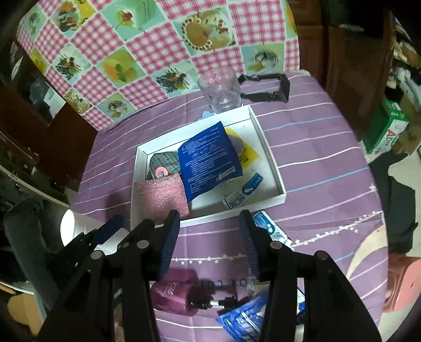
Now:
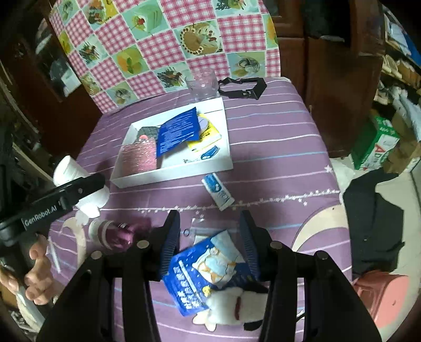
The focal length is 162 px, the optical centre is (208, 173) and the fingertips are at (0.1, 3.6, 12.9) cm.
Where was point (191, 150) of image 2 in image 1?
[229, 183]
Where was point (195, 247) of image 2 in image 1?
[257, 297]
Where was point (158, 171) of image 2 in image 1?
[196, 219]
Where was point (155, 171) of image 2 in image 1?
[192, 220]
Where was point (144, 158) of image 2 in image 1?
[170, 201]
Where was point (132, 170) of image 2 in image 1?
[158, 217]
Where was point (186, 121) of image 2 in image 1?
[214, 144]
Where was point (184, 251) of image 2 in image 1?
[245, 302]
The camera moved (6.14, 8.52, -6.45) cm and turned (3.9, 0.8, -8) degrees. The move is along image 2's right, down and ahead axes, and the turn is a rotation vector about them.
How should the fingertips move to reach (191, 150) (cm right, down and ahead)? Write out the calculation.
In image 1: (229, 183)
Lens distortion: small
Without the rotation = (229, 183) rotated by (-3.9, -0.8, 8) degrees = (224, 197)
Parallax in y = 197 - 150 = 47 px
Pixels from centre = 197 - 173 = 24 px
Depth = (focal length * move down - pixels from centre * move ahead) / parallax = (162 * 8.52 - 24 * (-6.45)) / 47 = (1380.24 - (-154.8)) / 47 = 1535.04 / 47 = 32.7 cm
Right of the camera = (x - centre x) * depth / focal length = (191 - 208) * 32.7 / 162 = -3.4 cm
Down from the camera = (y - centre y) * depth / focal length = (150 - 173) * 32.7 / 162 = -4.6 cm
From the fingertips = (right, down, depth) - fingertips = (-3.4, -4.6, 32.7) - (0.1, 3.6, 12.9) = (-3.5, -8.2, 19.8) cm
Would the fingertips close on that exact spot? no
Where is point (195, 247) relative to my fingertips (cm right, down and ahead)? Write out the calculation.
In image 1: (257, 297)
Lens distortion: too large to triangulate
Estimated depth: about 22.3 cm
Right of the camera: about -2.0 cm
Down from the camera: about 11.1 cm
From the fingertips = (right, down, depth) - fingertips = (-2.0, 11.1, 22.3) - (0.1, 3.6, 12.9) = (-2.1, 7.5, 9.4) cm
Would the fingertips close on that exact spot? no
